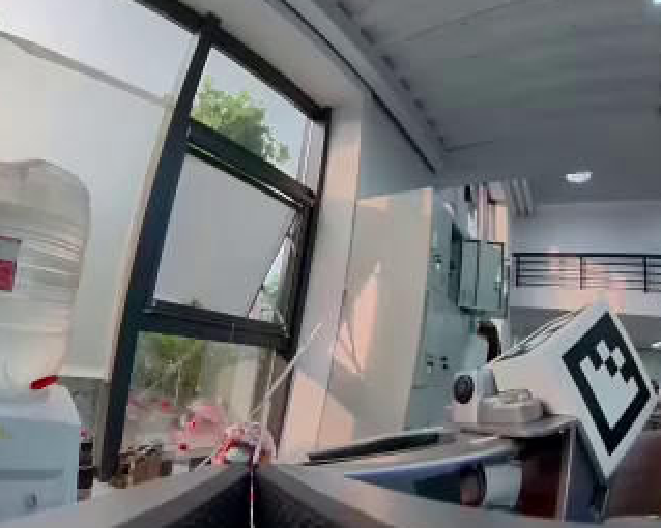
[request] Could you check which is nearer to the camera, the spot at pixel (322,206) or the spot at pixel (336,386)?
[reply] spot at pixel (336,386)
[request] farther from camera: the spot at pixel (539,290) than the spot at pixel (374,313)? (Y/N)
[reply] Y
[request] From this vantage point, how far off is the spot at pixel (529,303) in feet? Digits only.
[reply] 21.9
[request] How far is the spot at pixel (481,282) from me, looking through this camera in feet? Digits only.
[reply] 6.1
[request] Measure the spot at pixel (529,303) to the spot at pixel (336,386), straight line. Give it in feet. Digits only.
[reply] 22.3
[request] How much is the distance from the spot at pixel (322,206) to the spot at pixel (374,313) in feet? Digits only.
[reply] 2.4
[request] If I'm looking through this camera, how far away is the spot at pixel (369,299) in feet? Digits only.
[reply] 4.9
